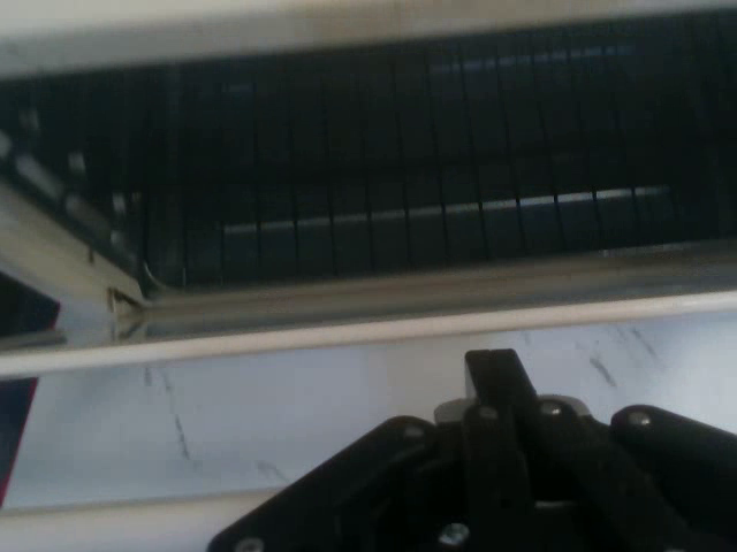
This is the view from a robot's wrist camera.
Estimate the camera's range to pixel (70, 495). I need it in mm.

442 mm.

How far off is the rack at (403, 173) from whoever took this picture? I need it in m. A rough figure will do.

0.49 m.

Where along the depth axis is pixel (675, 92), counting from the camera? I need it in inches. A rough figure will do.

19 in.

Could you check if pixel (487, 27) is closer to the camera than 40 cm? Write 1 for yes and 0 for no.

1

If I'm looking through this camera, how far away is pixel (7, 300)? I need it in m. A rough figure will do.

0.48 m.

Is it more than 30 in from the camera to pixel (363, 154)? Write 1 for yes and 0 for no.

0

